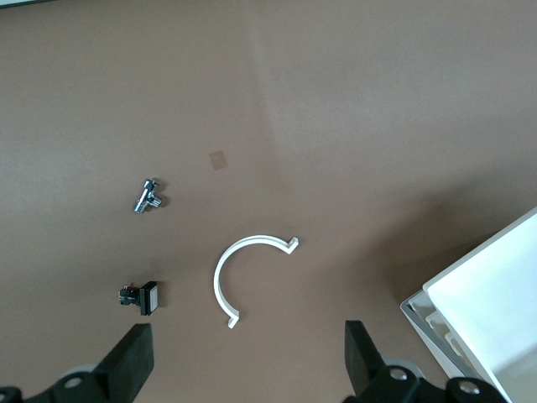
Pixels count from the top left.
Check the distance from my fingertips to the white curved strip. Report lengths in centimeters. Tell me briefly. It measures 40.3 centimeters.
